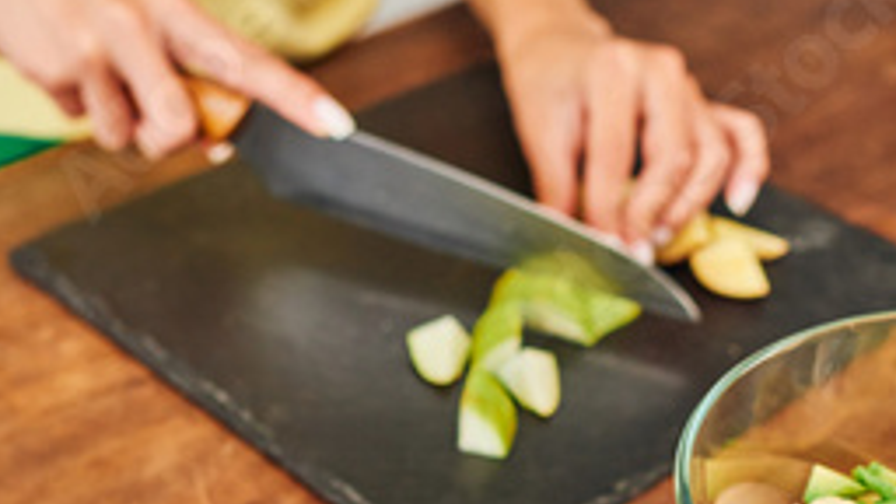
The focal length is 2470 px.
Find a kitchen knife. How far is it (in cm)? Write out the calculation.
Pixel: (425, 201)
Endpoints: (201, 113), (698, 309)
Span in pixels = sqrt((698 - 201)**2 + (309 - 113)**2) = 534 px
Physical span ~ 22.3 cm
Distance from the camera = focal length * physical span / span in pixels = 2470 * 22.3 / 534 = 103.1 cm
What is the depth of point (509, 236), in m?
1.029
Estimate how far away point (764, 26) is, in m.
1.297
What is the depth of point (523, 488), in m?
0.917
